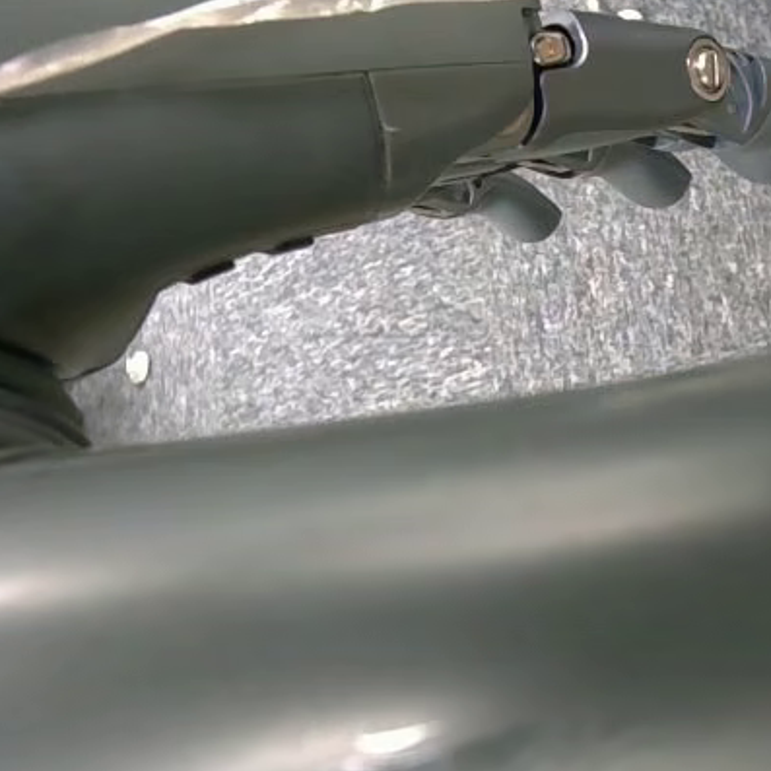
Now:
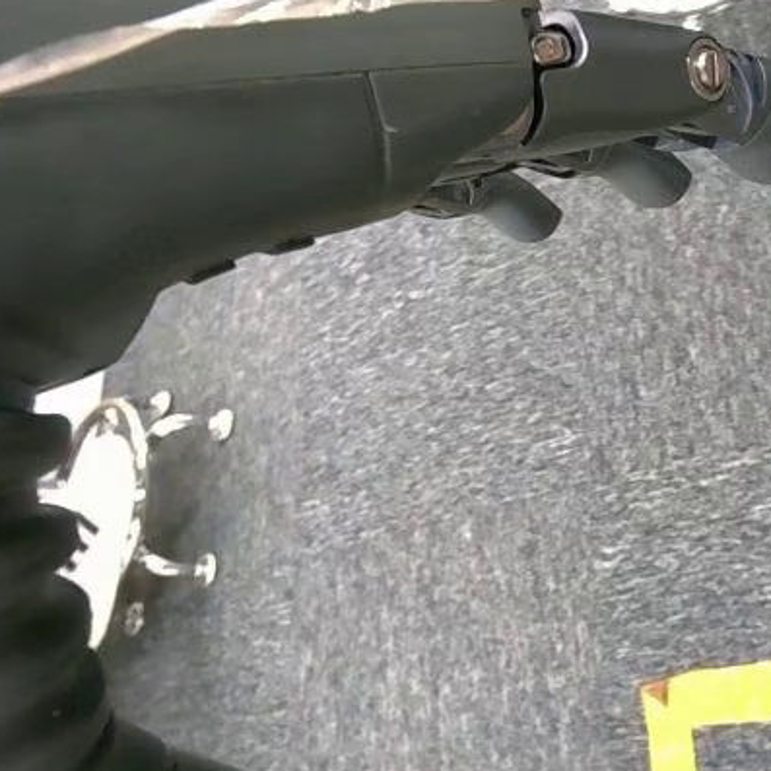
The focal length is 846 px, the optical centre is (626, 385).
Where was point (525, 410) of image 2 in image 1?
[437, 345]
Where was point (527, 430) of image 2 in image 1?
[440, 364]
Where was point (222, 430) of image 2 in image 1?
[139, 372]
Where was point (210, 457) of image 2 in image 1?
[129, 399]
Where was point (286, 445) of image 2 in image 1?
[205, 385]
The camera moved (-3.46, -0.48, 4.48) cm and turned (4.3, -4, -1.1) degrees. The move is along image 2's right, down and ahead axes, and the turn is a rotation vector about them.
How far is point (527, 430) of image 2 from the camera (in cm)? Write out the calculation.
Same point in image 1: (440, 364)
Lens distortion: small
With the camera's turn undone = (440, 364) rotated by (-4.3, 4, 1.1) degrees = (501, 424)
Disparity in x = 501 - 527 = -26 px
Pixels from centre = 501 - 626 = -125 px
Depth = (focal length · move right - pixels from centre · move ahead) / disparity = (846 · (-3.46) - (-125) · 4.48) / (-26) = (-2927.16 - (-560)) / (-26) = -2367.16 / (-26) = 91.0 cm
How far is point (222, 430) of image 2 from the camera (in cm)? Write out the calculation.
Same point in image 1: (139, 372)
Lens distortion: small
With the camera's turn undone = (139, 372) rotated by (-4.3, 4, 1.1) degrees = (214, 426)
Disparity in x = 214 - 222 = -8 px, too small to triangulate
Depth ≈ 126.2 cm
